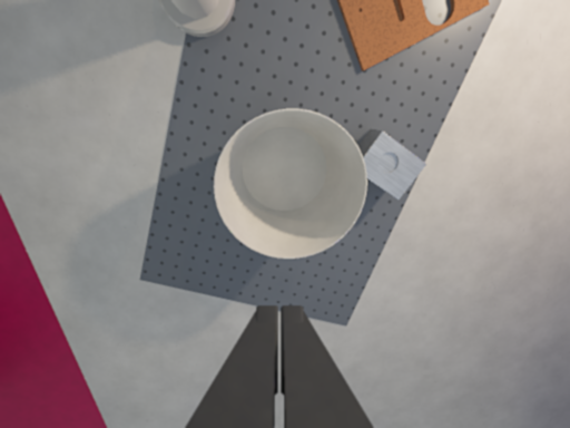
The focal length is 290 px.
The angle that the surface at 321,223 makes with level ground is 79°.
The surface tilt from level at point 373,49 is 0°.
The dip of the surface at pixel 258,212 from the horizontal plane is 75°.
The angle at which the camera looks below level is 70°.
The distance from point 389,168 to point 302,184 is 13 centimetres.
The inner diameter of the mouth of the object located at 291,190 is 17 centimetres.
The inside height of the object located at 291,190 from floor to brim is 11 centimetres.
